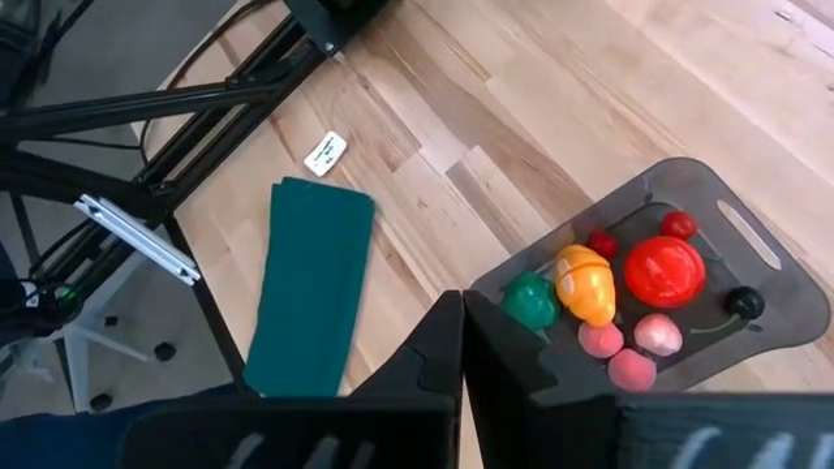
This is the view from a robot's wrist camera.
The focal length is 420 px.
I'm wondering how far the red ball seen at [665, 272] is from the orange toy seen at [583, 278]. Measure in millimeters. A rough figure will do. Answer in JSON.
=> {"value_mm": 58}
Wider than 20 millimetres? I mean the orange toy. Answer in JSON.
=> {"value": true}
